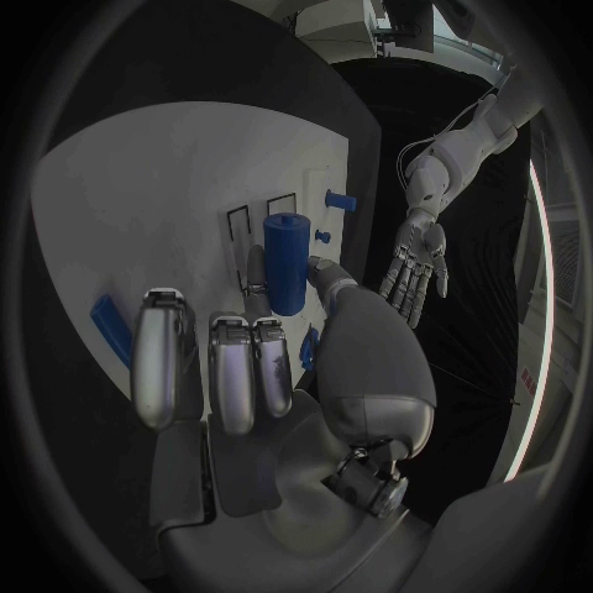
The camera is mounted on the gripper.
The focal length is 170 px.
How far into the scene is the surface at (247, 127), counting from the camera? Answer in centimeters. About 10.7 centimeters.
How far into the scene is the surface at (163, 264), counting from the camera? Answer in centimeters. About 8.7 centimeters.
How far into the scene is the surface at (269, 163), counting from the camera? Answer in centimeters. About 13.6 centimeters.
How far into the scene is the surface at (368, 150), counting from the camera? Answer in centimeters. About 38.9 centimeters.
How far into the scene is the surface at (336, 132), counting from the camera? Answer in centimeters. About 22.2 centimeters.
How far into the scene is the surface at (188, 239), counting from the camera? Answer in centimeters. About 9.8 centimeters.
